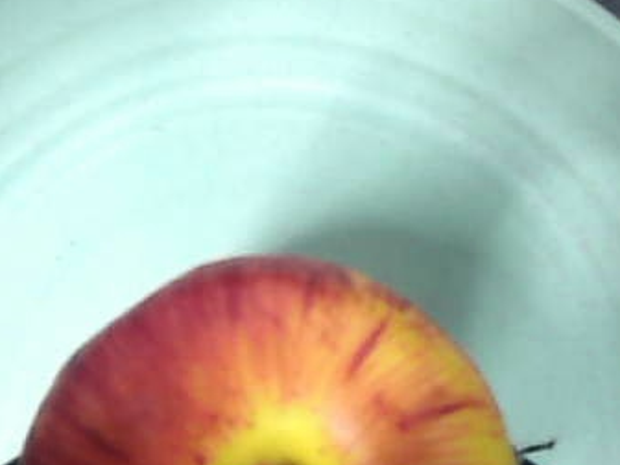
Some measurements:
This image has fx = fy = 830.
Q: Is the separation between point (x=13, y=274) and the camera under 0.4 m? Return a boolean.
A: true
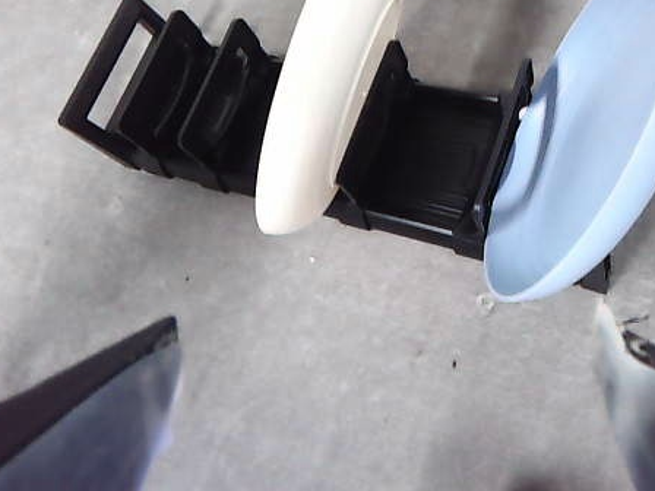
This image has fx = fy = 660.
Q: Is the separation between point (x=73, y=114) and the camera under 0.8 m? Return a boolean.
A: true
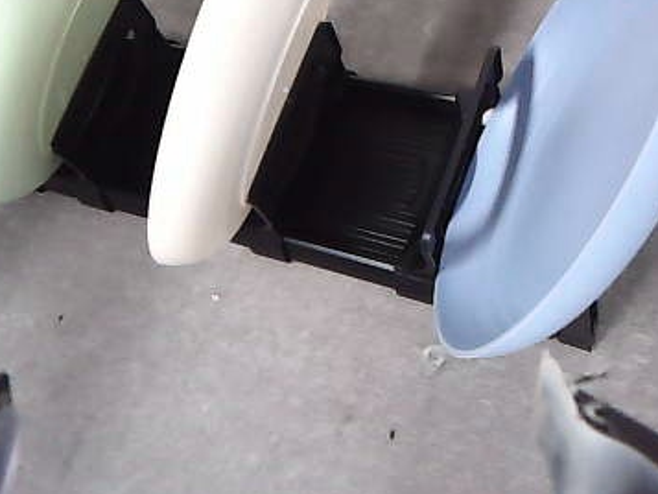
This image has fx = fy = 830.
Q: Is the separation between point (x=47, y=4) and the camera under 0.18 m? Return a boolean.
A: false
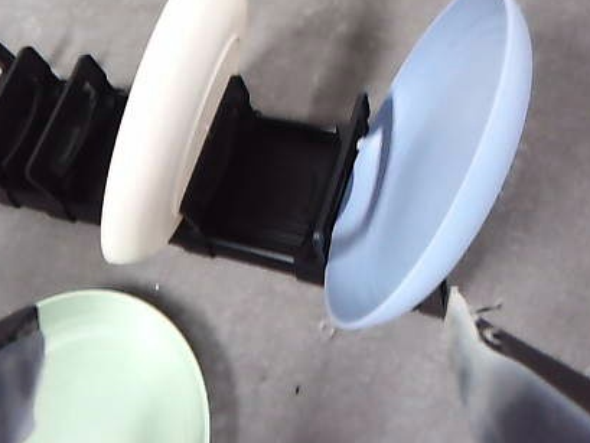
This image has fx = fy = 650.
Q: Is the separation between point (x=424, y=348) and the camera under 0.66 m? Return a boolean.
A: true
